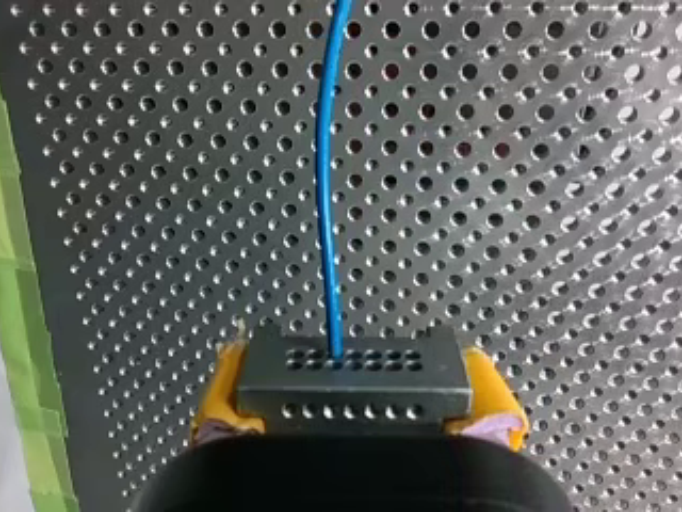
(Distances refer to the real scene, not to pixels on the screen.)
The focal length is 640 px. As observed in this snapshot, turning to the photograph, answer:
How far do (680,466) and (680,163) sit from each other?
0.20 metres

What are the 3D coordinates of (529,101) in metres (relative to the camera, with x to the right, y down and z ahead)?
(0.097, -0.079, 0.332)

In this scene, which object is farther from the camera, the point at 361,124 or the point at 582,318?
the point at 582,318

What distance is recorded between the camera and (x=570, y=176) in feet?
1.13

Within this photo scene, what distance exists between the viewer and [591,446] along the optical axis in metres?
0.41

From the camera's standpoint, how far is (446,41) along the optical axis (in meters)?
0.33

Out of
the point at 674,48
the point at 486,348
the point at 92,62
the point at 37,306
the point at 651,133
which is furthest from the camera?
the point at 37,306

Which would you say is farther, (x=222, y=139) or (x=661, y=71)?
(x=222, y=139)

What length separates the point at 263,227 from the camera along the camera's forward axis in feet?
1.29

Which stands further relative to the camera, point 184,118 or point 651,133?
point 184,118

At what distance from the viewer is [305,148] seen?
1.201ft

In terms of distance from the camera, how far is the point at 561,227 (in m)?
0.36

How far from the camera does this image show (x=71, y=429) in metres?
0.50

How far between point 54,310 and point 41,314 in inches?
0.46

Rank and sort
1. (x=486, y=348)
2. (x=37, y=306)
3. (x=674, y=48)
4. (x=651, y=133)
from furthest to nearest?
1. (x=37, y=306)
2. (x=486, y=348)
3. (x=651, y=133)
4. (x=674, y=48)

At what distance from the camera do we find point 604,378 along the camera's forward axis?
39.1 centimetres

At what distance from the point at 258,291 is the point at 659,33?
263 mm

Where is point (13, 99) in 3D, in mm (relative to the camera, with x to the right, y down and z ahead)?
(-195, -93, 388)

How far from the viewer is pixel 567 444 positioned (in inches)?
16.41

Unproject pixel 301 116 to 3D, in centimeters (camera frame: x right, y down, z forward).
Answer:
(-2.2, -7.7, 35.8)

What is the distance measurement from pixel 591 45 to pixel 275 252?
0.21 metres

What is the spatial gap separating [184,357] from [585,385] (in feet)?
0.87

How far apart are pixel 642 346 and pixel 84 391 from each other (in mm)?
386
